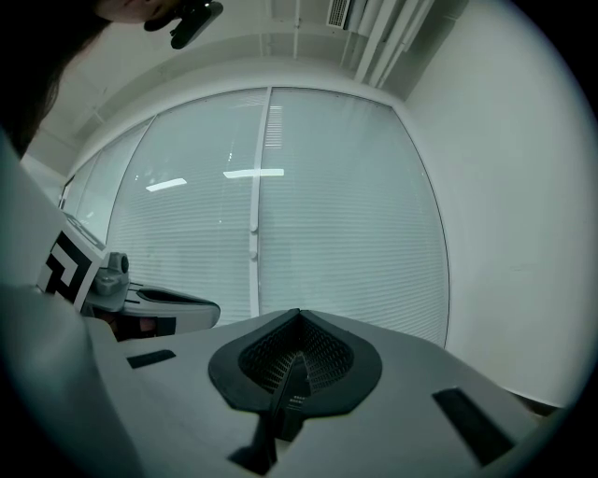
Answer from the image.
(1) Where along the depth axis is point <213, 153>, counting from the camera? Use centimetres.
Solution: 59.8 cm
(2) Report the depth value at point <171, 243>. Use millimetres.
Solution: 500 mm
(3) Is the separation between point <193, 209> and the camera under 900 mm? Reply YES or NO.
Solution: YES
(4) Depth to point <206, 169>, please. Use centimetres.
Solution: 57.8 cm
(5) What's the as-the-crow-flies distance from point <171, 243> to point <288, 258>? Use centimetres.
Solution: 53.0 cm
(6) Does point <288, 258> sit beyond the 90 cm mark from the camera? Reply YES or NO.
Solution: NO
